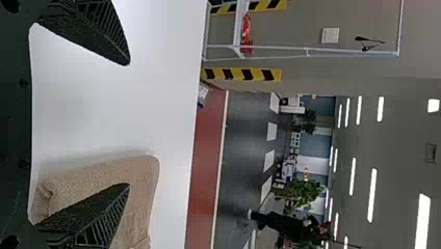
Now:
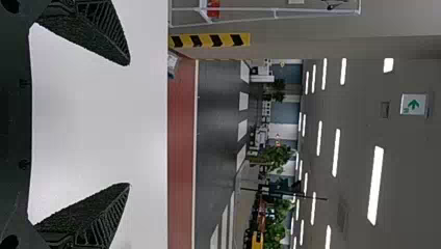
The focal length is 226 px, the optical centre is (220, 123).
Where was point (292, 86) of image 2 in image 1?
[324, 118]
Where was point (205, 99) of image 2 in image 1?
[233, 128]
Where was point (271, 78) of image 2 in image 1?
[302, 109]
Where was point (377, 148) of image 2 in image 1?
[422, 197]
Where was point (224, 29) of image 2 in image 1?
[256, 64]
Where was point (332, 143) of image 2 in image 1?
[367, 184]
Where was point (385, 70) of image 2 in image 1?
[429, 110]
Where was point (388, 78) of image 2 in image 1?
[433, 119]
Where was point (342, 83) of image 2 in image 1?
[379, 120]
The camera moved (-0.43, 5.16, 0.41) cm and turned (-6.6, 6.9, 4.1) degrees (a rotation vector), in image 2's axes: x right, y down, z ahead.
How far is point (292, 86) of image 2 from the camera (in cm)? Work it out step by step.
In image 1: (324, 118)
Lens distortion: small
With the camera's turn undone = (324, 118) rotated by (6.6, -6.9, -4.1) degrees = (292, 86)
Shift in x = 292 − 292 = 0 px, too small to triangulate
Estimated depth ≈ 1057.2 cm
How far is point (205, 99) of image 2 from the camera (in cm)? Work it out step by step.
In image 1: (233, 128)
Lens distortion: small
With the camera's turn undone = (233, 128) rotated by (6.6, -6.9, -4.1) degrees = (205, 102)
Shift in y = 102 − 99 = 3 px, too small to triangulate
Estimated depth ≈ 355.1 cm
